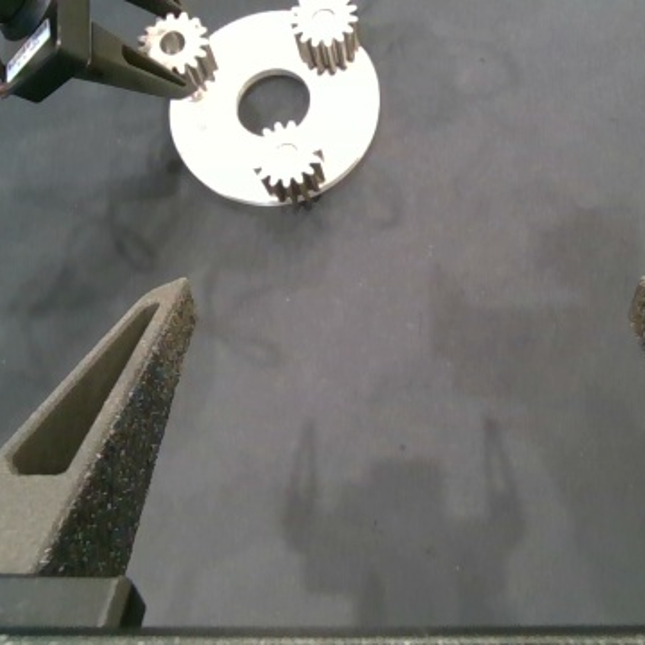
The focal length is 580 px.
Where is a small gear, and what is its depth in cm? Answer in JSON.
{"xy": [337, 43], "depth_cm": 34.9}
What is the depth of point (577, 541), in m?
0.310
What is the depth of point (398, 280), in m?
0.349
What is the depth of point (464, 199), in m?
0.357
